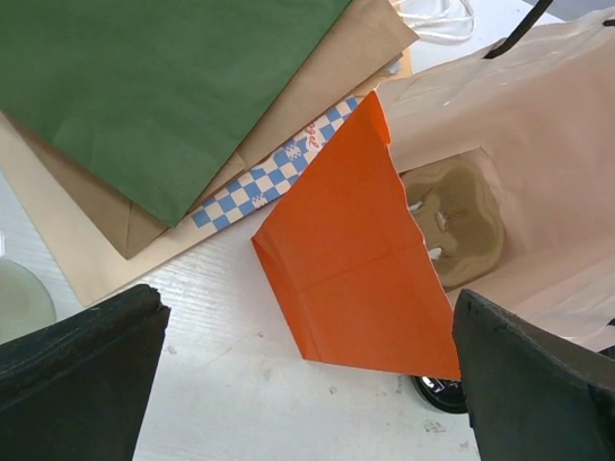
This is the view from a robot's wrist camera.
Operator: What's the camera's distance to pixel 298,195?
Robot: 26.3 centimeters
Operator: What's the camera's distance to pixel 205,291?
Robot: 39.7 centimeters
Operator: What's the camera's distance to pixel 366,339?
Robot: 25.1 centimeters
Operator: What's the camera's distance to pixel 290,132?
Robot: 40.3 centimeters
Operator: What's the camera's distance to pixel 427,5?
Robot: 51.1 centimeters
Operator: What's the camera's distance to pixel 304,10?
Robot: 38.7 centimeters
